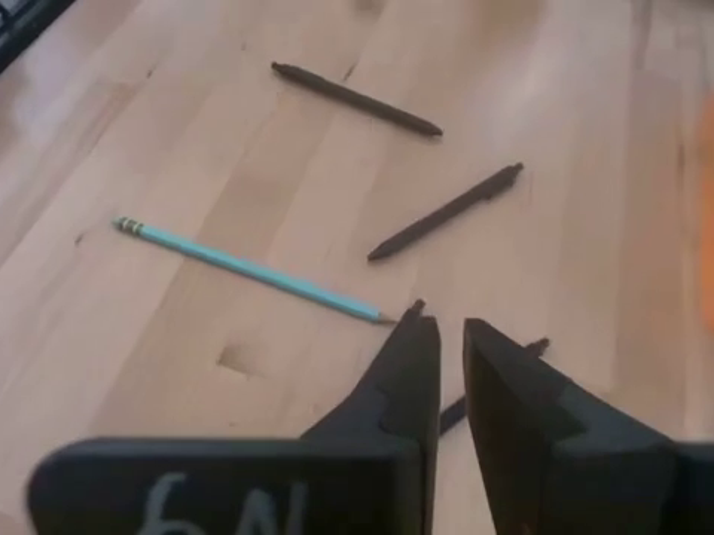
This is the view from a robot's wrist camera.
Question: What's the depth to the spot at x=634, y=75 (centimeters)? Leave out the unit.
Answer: 43.8

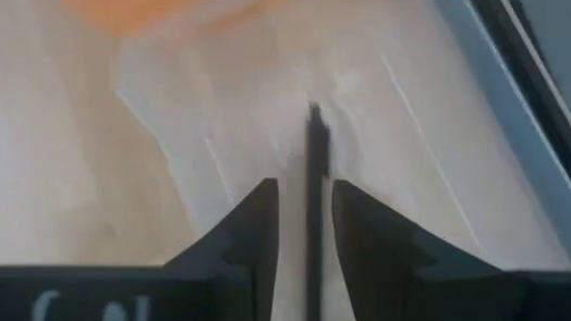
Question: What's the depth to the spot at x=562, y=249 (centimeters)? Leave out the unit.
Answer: 20.7

